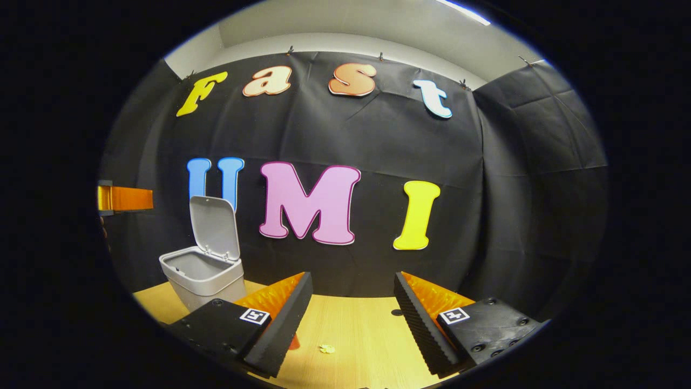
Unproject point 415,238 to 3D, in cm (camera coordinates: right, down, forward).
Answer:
(28.0, 18.1, 64.1)

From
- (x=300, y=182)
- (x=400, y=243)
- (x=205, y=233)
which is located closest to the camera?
(x=205, y=233)

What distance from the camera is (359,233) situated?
0.621m

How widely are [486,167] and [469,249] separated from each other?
48.8 cm

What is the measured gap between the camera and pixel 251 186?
0.569 meters

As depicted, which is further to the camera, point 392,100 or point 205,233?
point 392,100

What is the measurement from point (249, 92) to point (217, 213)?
0.627 metres

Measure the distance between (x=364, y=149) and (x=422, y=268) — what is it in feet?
2.059

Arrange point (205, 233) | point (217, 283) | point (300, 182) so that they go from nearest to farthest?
1. point (217, 283)
2. point (205, 233)
3. point (300, 182)

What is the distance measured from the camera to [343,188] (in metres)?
0.594

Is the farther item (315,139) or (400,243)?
(400,243)

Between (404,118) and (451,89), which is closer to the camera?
(404,118)

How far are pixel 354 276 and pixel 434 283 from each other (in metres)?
0.419

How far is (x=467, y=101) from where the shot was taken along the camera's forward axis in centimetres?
69.0

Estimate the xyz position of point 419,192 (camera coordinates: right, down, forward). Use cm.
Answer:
(27.9, -3.1, 62.2)

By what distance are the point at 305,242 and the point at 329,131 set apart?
0.479 metres

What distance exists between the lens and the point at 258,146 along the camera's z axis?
561 mm

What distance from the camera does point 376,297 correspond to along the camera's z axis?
2.229 ft

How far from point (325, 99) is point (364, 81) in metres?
0.222

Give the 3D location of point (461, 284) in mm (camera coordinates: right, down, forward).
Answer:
(633, 533, 675)

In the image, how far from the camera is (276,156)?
1.870ft

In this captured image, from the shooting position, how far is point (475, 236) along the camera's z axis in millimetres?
676

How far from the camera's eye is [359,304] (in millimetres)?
619
